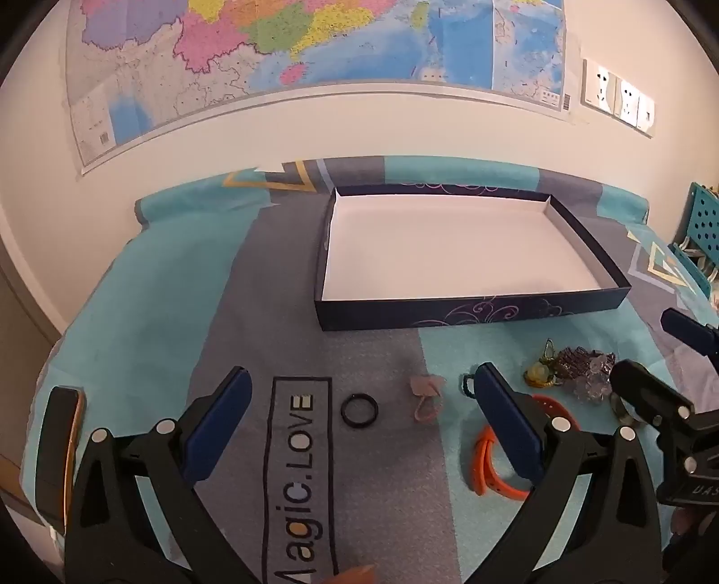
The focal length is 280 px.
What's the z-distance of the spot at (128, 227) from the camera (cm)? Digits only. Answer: 39.3
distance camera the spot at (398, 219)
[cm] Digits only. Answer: 30.1
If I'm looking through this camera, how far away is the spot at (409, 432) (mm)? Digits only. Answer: 144
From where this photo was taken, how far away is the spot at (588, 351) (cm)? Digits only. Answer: 16.5
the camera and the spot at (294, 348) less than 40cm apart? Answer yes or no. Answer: Yes
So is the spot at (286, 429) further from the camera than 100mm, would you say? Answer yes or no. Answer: Yes
